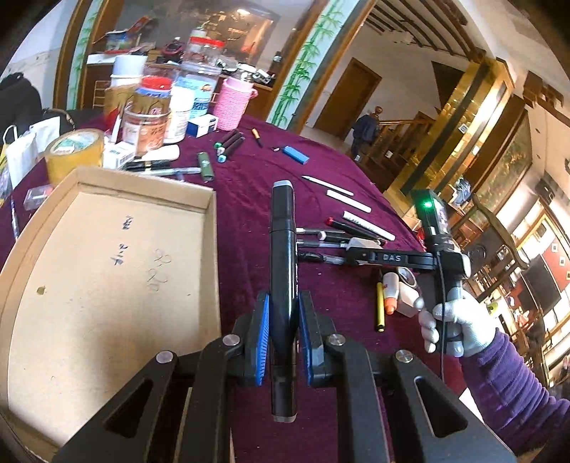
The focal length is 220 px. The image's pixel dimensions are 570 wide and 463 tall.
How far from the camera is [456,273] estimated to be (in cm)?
18.8

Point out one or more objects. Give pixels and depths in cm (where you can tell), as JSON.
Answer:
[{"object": "glue bottle", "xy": [390, 292], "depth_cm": 29.8}, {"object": "black marker", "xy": [282, 232], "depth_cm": 12.4}, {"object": "yellow tape roll", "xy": [73, 153]}, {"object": "yellow pen", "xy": [380, 306], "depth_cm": 28.1}, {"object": "open cardboard box", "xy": [107, 267], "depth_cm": 16.1}]

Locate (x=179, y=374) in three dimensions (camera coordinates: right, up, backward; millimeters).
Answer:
(-38, -49, -62)

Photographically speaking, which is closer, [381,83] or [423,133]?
[423,133]

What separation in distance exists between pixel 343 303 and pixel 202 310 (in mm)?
178

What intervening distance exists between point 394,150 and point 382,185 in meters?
1.14

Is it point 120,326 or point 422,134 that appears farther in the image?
point 422,134

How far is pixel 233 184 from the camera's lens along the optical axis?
0.35 metres

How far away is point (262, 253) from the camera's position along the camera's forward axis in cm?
27.5

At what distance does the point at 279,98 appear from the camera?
1239 millimetres

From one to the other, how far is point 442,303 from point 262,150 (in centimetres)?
49.6

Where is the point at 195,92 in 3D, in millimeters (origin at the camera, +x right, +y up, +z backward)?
(-196, 326, -375)

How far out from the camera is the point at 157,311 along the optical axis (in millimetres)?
163

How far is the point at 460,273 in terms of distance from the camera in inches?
7.16

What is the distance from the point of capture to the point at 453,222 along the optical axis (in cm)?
219.1

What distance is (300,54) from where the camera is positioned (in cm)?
101.0

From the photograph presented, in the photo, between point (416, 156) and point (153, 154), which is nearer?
point (153, 154)

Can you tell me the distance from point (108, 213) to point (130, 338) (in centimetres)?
15.3
